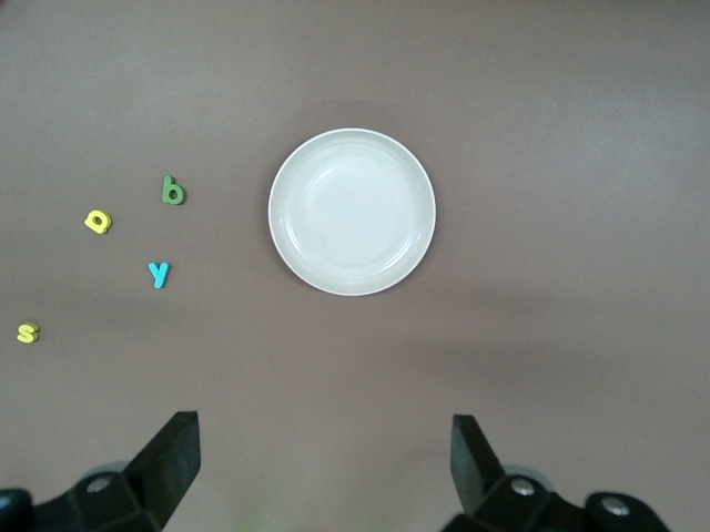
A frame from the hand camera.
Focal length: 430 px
| the spot at [85, 355] to the beige plate at [352, 212] dist | 0.402 meters. |
| the spot at [468, 288] z-depth | 0.556 meters. |
| the spot at [85, 355] distance to camera | 0.566 meters. |
| true distance the spot at [359, 275] to the spot at [693, 279] | 0.439 meters. |
| estimated depth of the spot at [631, 252] | 0.549 meters. |
